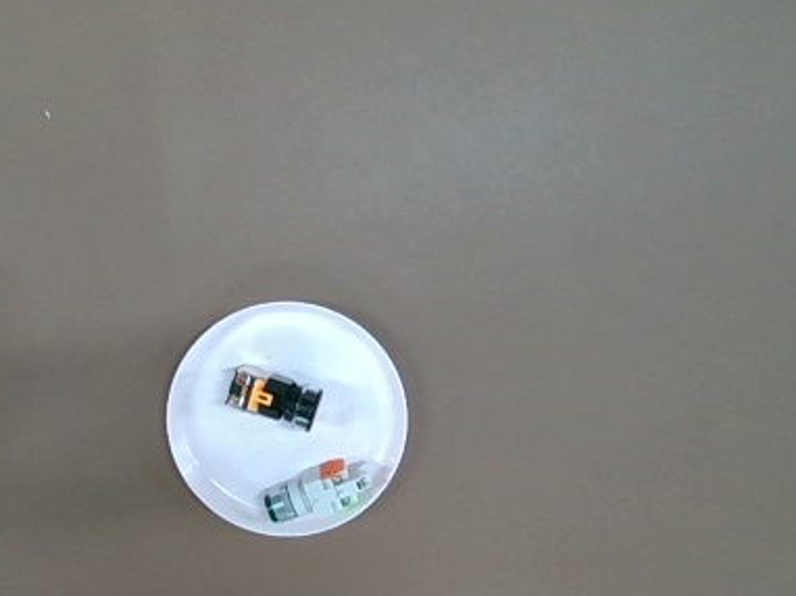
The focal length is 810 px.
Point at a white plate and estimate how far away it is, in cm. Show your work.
Pixel: (234, 453)
Edge pixels: (167, 419), (407, 419)
Span in the image = 407 − 167 = 240 px
True span ≈ 18.5 cm
Distance from the camera = focal length × true span ÷ span in the image = 810 × 18.5 ÷ 240 = 62.4 cm
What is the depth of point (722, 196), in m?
0.593
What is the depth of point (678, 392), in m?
0.622
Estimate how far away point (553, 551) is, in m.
0.648
